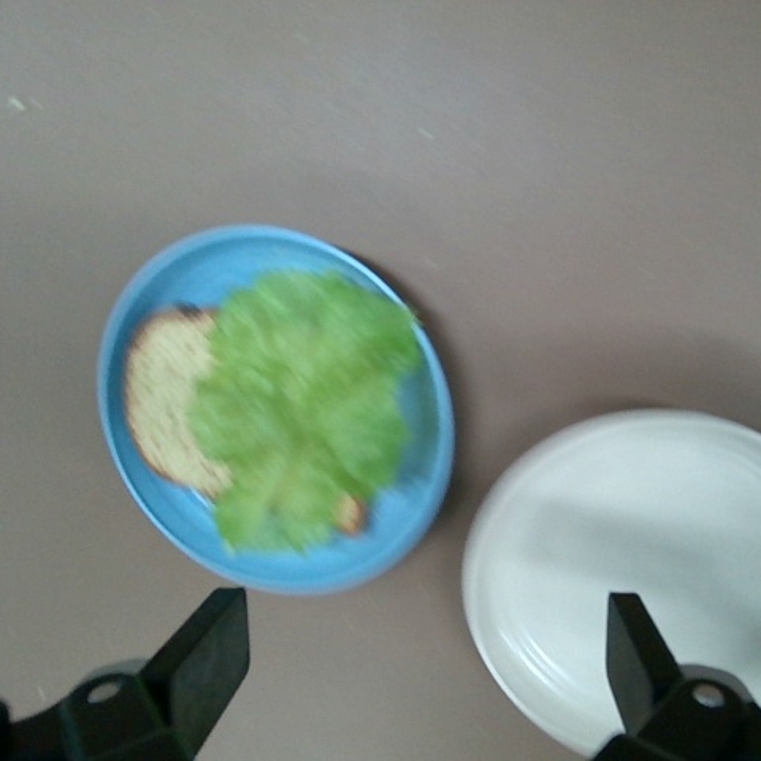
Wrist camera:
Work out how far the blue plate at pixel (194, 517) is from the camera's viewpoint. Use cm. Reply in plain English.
The camera is separated from the blue plate at pixel (194, 517) by 34.8 cm.
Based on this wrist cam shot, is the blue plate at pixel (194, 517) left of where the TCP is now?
Yes.
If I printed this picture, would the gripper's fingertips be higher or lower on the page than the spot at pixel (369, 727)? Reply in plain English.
The gripper's fingertips are higher in the picture.
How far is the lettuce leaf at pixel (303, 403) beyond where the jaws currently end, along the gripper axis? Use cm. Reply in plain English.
The fingertips would come level with the lettuce leaf at pixel (303, 403) after a forward move of 14.4 cm.
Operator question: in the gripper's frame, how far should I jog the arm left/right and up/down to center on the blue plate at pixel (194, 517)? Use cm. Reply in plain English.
The in-plane displacement from the gripper axis to the blue plate at pixel (194, 517) amounts to 14.7 cm left and 3.8 cm down.
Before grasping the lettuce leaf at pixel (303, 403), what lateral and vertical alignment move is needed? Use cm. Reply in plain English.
You point straight at the lettuce leaf at pixel (303, 403) after moving 7.2 cm left and 3.3 cm up.
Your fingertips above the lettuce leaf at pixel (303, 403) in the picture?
No.
